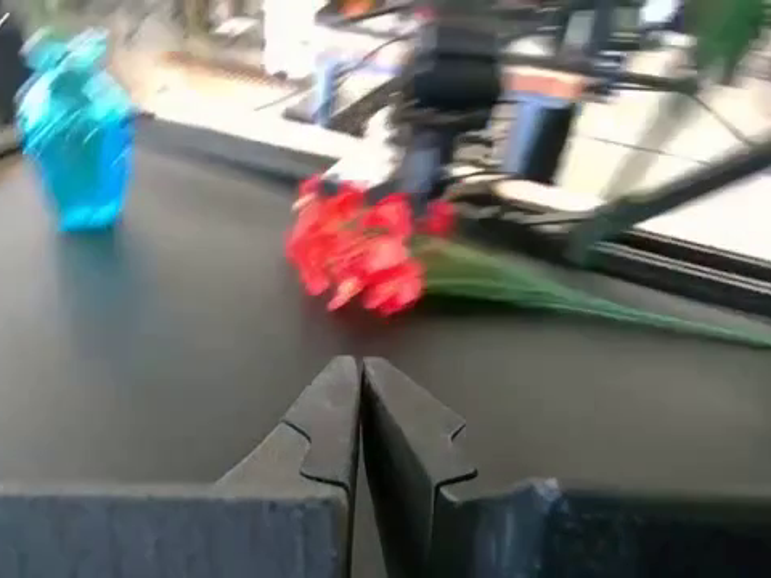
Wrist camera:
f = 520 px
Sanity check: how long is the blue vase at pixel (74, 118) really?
Approx. 13.5 cm.
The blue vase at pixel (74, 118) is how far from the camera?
Approx. 35.6 cm.
